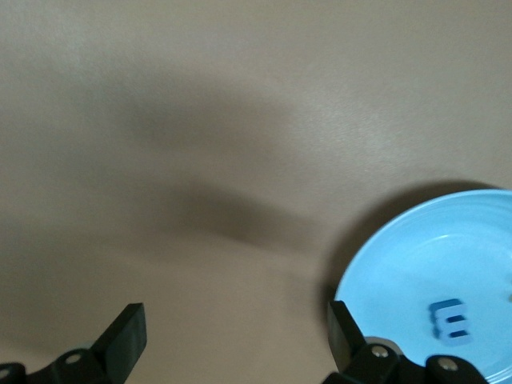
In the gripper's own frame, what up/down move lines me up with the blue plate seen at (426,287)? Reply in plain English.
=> Go 0.023m down.
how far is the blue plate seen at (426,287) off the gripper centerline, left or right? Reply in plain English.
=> That's 0.143m right.
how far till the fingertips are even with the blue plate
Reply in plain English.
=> About 0.073m.
